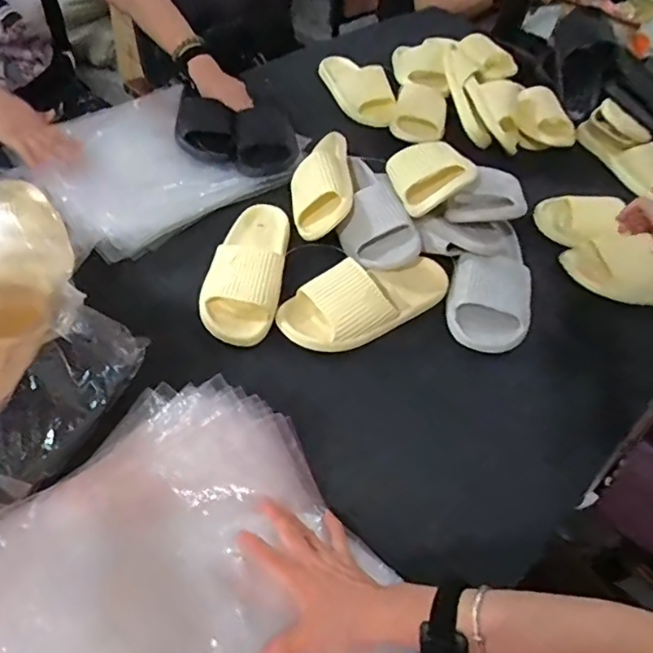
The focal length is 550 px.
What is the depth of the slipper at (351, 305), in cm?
78.0
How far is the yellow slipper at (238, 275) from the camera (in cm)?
80.5
